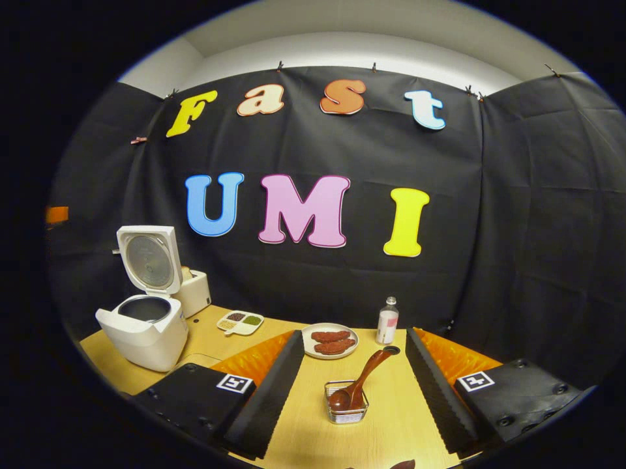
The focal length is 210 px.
Question: Tell me which of the surface at (265, 148) and the surface at (340, 353) is more distant from the lens.
Answer: the surface at (265, 148)

Question: Identify whichever of the surface at (283, 257) and the surface at (377, 385) lies farther from the camera.
Answer: the surface at (283, 257)

Question: what is distance of the surface at (218, 208) to the camera
No need to be exact.
Answer: ~88 centimeters

